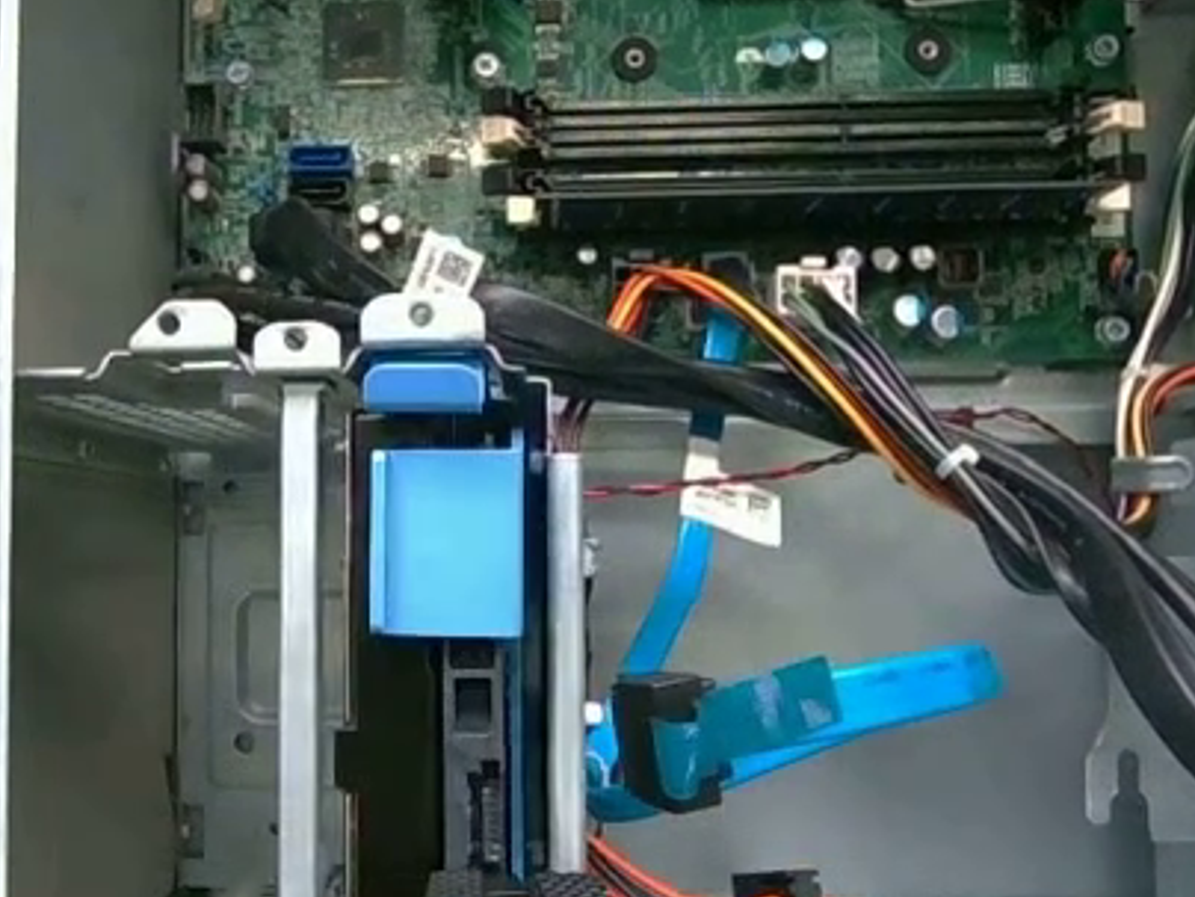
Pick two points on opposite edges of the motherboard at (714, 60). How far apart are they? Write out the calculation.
Physical span ≈ 24.3 cm
Edge pixels: (187, 60), (1128, 60)
Span in the image = 1128 - 187 = 941 px
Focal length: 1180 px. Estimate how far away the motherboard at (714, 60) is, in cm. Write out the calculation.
Depth = focal length · physical span / span in the image = 1180 · 24.3 / 941 = 30.5 cm
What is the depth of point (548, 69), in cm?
30.6
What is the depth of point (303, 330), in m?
0.166
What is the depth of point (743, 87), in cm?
30.3
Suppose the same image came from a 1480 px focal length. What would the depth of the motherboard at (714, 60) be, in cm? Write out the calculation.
Depth = focal length · physical span / span in the image = 1480 · 24.3 / 941 = 38.2 cm
